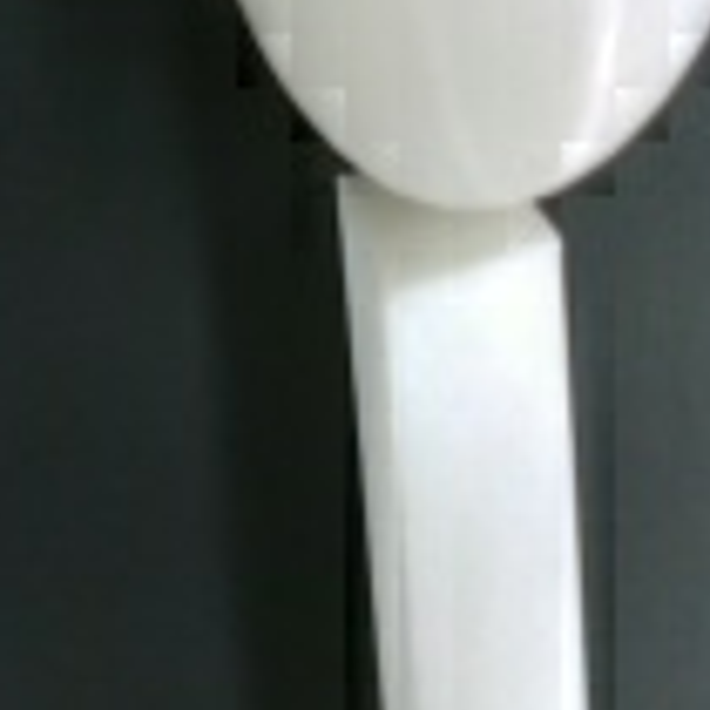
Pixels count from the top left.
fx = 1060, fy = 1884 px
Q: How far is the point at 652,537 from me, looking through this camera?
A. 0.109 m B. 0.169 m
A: B. 0.169 m
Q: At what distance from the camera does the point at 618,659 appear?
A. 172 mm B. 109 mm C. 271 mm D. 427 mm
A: A. 172 mm
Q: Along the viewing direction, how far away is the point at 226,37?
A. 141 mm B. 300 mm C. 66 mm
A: A. 141 mm
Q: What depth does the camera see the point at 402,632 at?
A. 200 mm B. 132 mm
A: B. 132 mm
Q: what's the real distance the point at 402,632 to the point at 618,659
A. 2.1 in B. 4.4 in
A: A. 2.1 in
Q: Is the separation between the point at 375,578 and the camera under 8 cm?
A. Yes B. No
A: B. No
